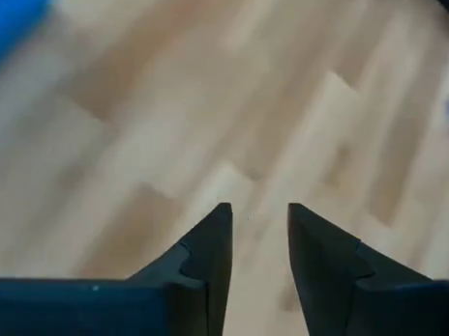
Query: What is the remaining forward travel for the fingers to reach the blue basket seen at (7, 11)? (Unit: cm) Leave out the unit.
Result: 9.4
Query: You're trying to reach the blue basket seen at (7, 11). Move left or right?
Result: left
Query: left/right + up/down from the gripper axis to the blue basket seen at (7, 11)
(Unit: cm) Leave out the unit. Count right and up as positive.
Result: (-13.6, 7.7)
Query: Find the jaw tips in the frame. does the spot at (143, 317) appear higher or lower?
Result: lower
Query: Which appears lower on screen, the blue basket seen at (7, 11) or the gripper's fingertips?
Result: the gripper's fingertips
